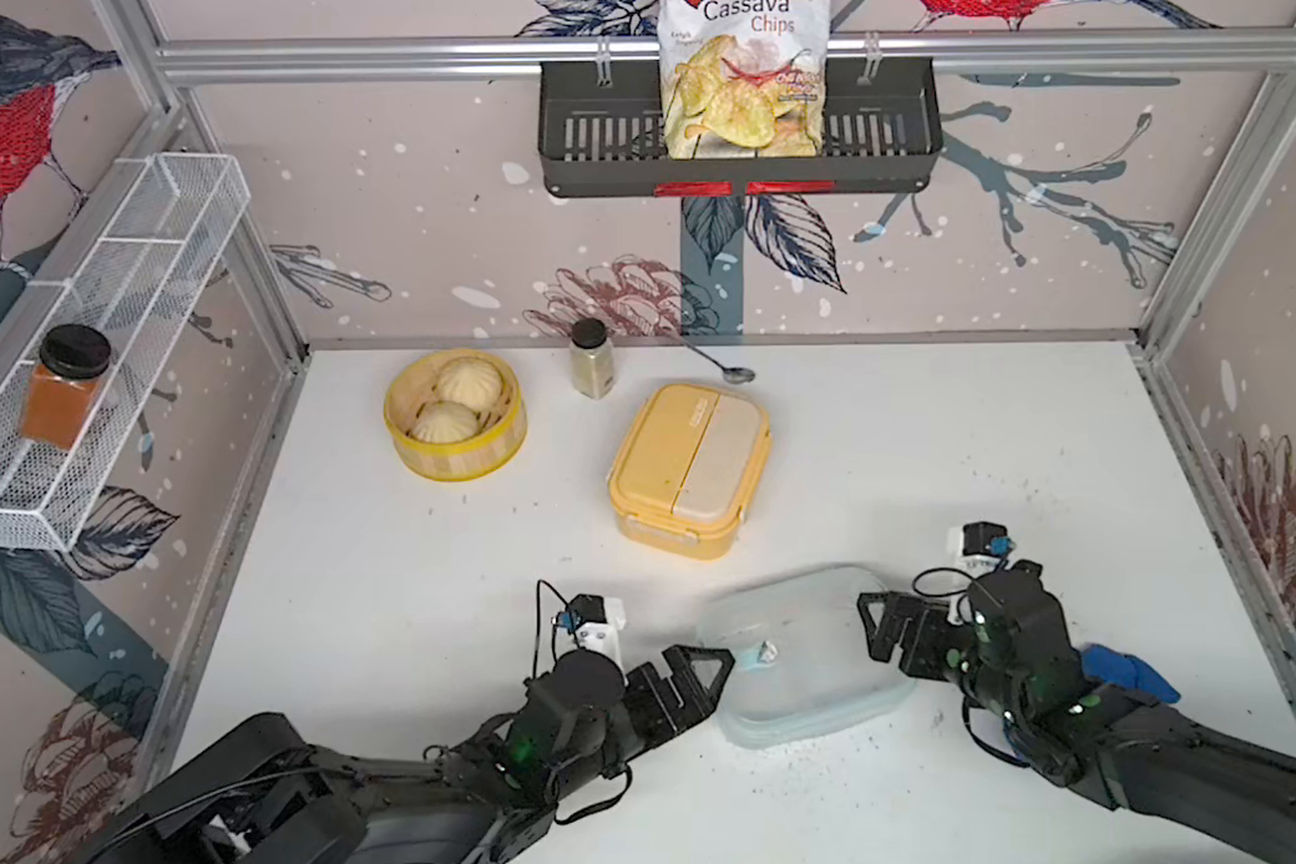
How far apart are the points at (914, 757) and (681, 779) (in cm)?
22.8
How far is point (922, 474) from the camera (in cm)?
109.6
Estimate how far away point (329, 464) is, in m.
1.099
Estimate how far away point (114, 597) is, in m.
0.897
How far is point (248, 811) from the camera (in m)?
0.494
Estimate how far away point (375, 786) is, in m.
0.523
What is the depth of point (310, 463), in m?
1.110
